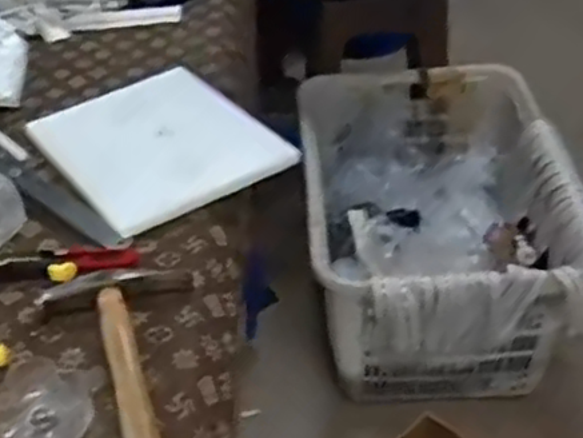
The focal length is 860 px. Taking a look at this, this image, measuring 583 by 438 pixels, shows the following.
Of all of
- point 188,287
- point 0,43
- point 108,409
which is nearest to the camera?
point 108,409

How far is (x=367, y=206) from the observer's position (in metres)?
1.749

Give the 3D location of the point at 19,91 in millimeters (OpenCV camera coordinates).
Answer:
(-322, -151, 1000)

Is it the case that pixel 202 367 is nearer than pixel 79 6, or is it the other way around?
pixel 202 367

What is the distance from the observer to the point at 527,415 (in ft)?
4.929

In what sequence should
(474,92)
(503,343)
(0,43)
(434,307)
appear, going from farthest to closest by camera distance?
(474,92)
(503,343)
(434,307)
(0,43)

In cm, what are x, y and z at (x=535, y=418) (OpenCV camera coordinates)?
(41.4, 34.1, 149.7)

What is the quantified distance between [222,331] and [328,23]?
1.192 m

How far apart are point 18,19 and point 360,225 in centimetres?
81.0

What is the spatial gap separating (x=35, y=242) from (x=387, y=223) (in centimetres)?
94.3

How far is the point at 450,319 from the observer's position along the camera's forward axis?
1362 millimetres

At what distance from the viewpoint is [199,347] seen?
0.695 m

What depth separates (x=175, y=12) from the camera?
1.119 metres

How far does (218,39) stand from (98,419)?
0.592m

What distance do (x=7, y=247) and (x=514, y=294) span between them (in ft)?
2.669

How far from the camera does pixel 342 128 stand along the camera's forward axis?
5.640 feet

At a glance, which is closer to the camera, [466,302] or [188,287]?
[188,287]

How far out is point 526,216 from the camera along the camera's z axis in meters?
1.560

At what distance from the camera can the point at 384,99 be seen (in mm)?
1764

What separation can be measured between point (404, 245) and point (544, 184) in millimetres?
265

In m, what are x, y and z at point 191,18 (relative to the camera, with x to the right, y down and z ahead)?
(-0.129, -0.258, 1.104)

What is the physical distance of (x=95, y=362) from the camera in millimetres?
682

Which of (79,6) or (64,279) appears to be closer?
(64,279)
